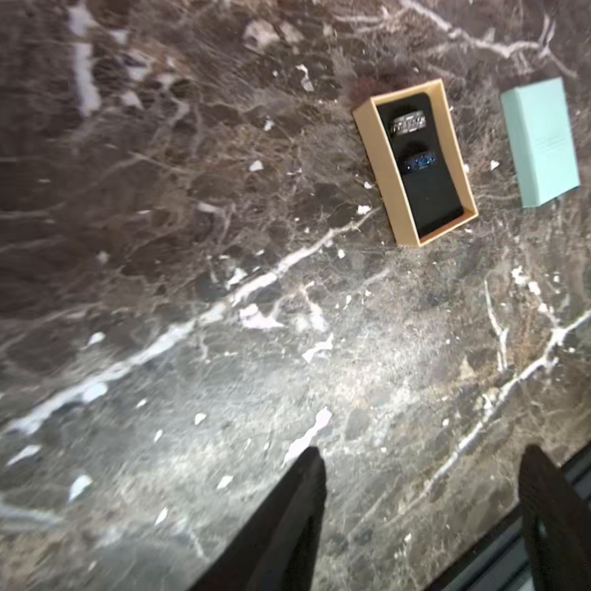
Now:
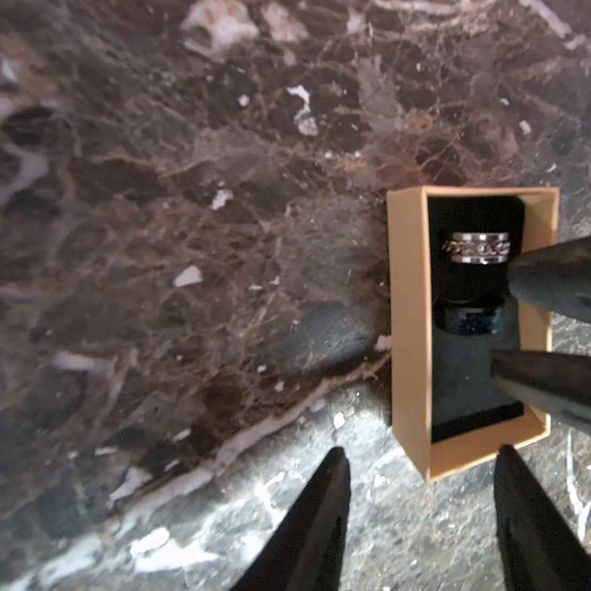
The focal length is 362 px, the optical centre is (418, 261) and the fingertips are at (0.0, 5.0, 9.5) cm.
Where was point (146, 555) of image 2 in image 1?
[247, 318]
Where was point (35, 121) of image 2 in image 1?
[182, 86]
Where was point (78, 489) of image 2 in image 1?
[212, 276]
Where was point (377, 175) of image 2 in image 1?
[347, 113]
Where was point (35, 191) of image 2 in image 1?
[185, 120]
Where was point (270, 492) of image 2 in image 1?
[308, 291]
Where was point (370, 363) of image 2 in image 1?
[355, 221]
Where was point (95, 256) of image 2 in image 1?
[213, 153]
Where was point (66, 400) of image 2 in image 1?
[204, 228]
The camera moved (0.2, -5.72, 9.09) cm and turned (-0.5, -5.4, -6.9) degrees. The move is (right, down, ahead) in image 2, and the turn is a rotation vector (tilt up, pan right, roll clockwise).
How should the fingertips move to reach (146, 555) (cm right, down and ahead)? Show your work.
Match in image 1: (247, 318)
Lens distortion: small
With the camera's turn undone = (247, 318) rotated by (0.5, 5.4, 6.9) degrees = (282, 295)
Shift in y = 295 - 555 = -260 px
Pixels from centre = 295 - 261 = 34 px
Depth = (focal length · move down - pixels from centre · move ahead) / shift = (362 · (-5.72) - 34 · 9.09) / (-260) = (-2070.64 - 309.06) / (-260) = -2379.7 / (-260) = 9.2 cm
Right of the camera ≈ -6.9 cm
Down from the camera ≈ 7.0 cm
Offset = (right, down, depth) - fingertips = (-6.9, 7.0, 9.2) - (0.0, 5.0, 9.5) = (-6.9, 2.0, -0.3) cm
If I closed now, would that point be between the fingertips? no
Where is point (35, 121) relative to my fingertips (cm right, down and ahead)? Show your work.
Match in image 1: (182, 86)
Lens distortion: small
With the camera's turn undone = (182, 86) rotated by (0.5, 5.4, 6.9) degrees = (248, 67)
Shift in x = 248 - 35 = 213 px
Pixels from centre = 248 - 418 = -170 px
Depth = (focal length · move right - pixels from centre · move ahead) / shift = (362 · 0.2 - (-170) · 9.09) / 213 = (72.4 - (-1545.3)) / 213 = 1617.7 / 213 = 7.6 cm
Right of the camera ≈ -8.1 cm
Down from the camera ≈ -2.8 cm
Offset = (right, down, depth) - fingertips = (-8.1, -2.8, 7.6) - (0.0, 5.0, 9.5) = (-8.1, -7.8, -1.9) cm
If I closed now, would that point be between the fingertips? no
